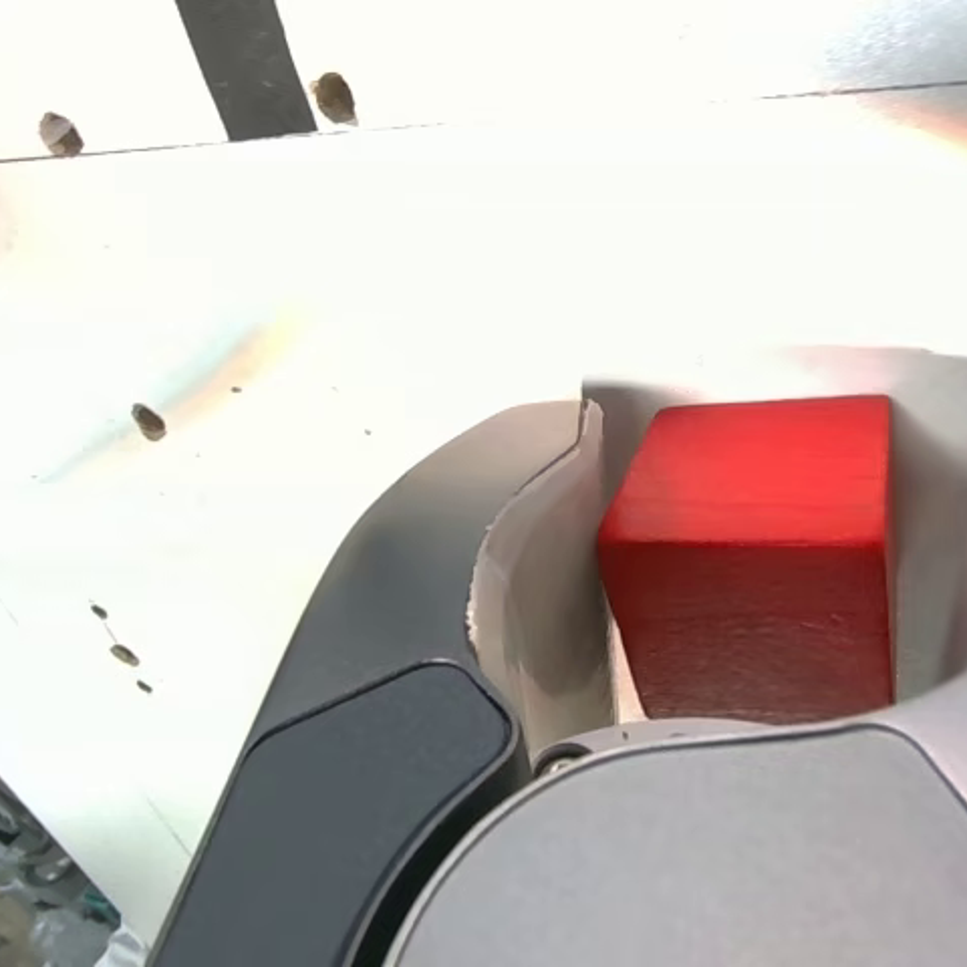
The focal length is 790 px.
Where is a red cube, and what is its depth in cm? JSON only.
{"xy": [744, 534], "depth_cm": 10.7}
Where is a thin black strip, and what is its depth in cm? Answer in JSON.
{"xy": [238, 35], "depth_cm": 12.9}
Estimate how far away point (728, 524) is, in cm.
11.0
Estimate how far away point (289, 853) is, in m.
0.062
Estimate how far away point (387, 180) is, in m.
0.135
